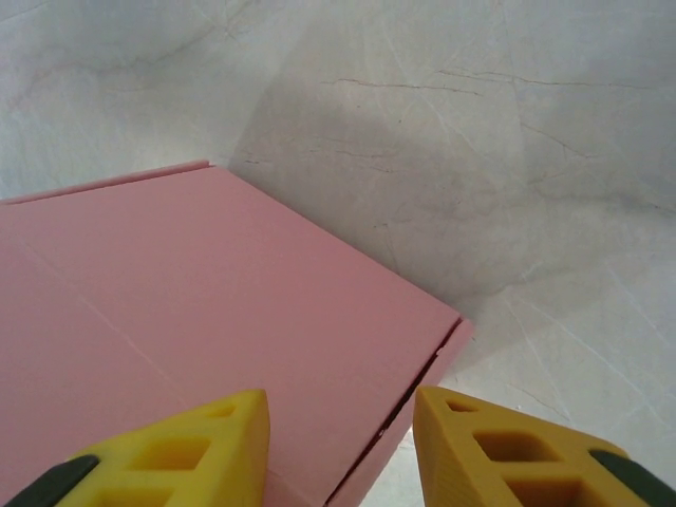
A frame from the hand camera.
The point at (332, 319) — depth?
approximately 14.4 centimetres
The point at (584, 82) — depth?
approximately 14.8 centimetres
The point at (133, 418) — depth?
approximately 10.0 centimetres
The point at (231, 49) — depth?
approximately 21.7 centimetres
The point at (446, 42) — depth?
approximately 16.8 centimetres
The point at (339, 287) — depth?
approximately 15.9 centimetres
